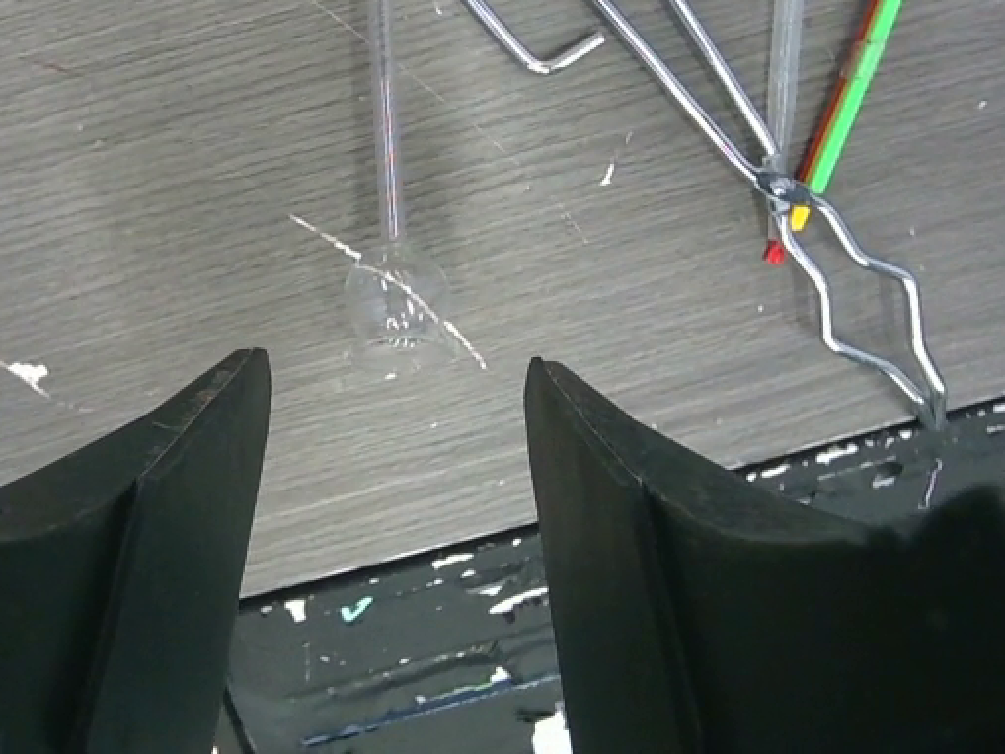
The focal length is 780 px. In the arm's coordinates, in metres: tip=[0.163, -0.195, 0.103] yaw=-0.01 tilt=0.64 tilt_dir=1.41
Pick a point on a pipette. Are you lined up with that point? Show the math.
Pipette: pixel (397, 289)
Spot straight below the gripper: (361, 263)
Gap right in the image ≈ 0.011 m
Gap up in the image ≈ -0.009 m
Image right, in the arm's axes = (cos(yaw), sin(yaw)) = (cos(-0.01), sin(-0.01)) = (1.000, -0.010)
Image up, in the arm's axes = (-sin(yaw), cos(yaw)) = (0.010, 1.000)
Move = gap right × image right + gap up × image up = 0.011 × (1.000, -0.010) + (-0.009) × (0.010, 1.000) = (0.011, -0.009) m
New position = tip + move = (0.163, -0.195) + (0.011, -0.009) = (0.174, -0.204) m
Length of the move = √(0.011² + (-0.009)²) = 0.014 m
Lined up (within 0.02 m)? 0.014 < 0.02, so yes
